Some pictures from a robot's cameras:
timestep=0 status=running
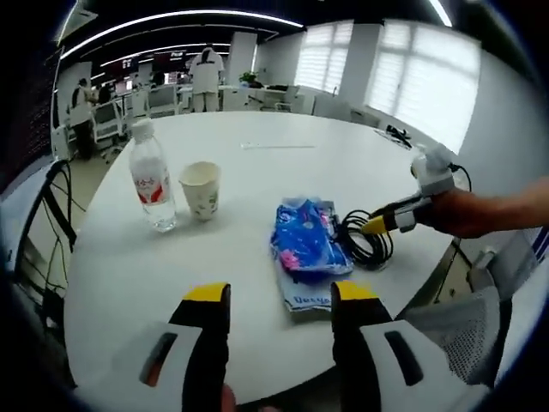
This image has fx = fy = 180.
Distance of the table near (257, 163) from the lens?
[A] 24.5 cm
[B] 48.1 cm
B
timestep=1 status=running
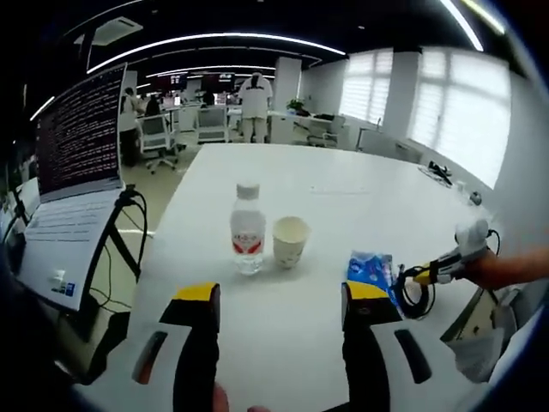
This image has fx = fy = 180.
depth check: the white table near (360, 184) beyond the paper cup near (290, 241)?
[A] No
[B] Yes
B
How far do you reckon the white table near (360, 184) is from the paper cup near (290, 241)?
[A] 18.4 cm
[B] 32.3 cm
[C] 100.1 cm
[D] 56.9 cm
D
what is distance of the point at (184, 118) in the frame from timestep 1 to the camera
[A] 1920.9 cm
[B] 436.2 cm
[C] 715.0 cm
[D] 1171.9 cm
B
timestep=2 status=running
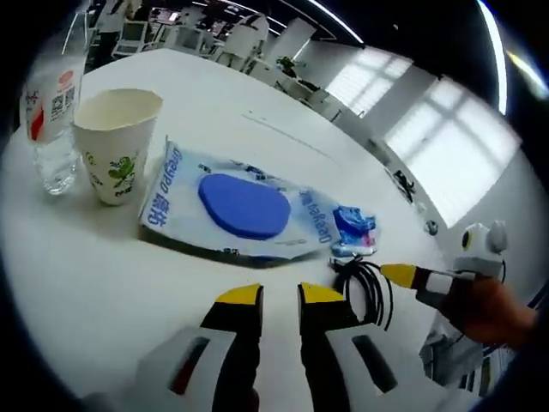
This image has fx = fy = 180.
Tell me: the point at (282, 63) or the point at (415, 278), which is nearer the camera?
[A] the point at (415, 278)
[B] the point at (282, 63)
A
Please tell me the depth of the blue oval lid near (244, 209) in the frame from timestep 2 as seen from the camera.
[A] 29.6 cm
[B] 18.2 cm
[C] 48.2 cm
B
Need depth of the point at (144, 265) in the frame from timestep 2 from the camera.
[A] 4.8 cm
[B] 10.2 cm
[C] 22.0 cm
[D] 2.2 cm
B
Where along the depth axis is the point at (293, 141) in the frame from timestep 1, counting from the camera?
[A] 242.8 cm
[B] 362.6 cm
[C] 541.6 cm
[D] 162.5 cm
B
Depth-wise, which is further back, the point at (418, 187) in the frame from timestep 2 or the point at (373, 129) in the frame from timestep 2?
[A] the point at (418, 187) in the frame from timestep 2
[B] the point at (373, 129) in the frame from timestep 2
B
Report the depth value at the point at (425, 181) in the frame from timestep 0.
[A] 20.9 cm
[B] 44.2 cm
A
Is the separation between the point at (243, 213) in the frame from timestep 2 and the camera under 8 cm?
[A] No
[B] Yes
A
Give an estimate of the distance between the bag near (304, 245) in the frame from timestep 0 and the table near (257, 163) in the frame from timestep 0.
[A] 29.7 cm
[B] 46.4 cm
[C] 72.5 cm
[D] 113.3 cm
A
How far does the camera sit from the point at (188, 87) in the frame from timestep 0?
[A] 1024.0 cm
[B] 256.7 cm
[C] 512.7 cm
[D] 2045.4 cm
B
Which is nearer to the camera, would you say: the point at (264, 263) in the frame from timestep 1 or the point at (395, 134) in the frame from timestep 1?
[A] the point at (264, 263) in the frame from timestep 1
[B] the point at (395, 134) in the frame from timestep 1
A
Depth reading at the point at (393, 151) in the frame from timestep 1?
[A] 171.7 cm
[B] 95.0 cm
A
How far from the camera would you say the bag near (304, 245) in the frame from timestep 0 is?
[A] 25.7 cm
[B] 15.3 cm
A
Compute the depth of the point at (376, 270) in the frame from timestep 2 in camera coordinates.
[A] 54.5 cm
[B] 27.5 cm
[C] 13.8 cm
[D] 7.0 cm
B
